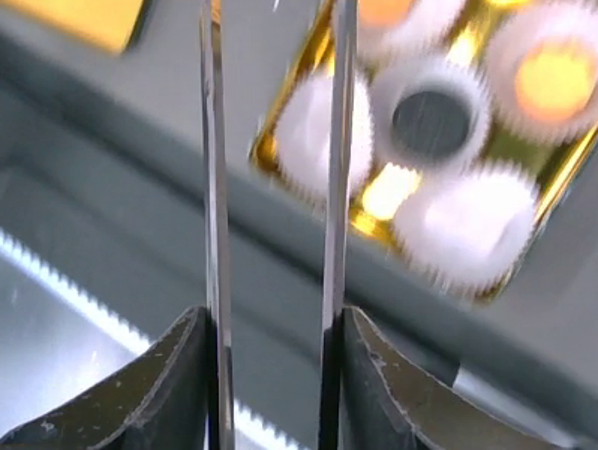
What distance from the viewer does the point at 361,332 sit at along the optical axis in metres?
0.120

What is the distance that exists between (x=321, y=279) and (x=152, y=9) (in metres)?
0.233

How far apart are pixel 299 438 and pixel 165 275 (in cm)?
15.8

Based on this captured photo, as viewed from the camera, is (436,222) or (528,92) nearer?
(528,92)

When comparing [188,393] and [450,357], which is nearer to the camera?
[188,393]

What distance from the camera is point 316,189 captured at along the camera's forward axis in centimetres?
37.5

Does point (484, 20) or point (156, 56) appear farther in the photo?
point (156, 56)

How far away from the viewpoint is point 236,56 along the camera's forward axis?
0.413 metres

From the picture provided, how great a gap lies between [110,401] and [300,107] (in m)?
0.306

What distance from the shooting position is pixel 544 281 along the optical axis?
0.359m

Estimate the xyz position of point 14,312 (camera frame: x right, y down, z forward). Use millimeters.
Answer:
(-248, 77, 504)

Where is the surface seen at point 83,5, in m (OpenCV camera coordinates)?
(-0.166, -0.168, 0.449)

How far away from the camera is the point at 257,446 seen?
438 millimetres

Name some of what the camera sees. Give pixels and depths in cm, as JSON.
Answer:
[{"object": "black cookie", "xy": [427, 119], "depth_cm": 35.3}]

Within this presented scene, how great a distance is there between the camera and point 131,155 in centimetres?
46.2

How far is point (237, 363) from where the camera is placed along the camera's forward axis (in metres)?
0.436

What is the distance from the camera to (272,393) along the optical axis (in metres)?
0.428

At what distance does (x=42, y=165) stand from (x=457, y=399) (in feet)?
1.514
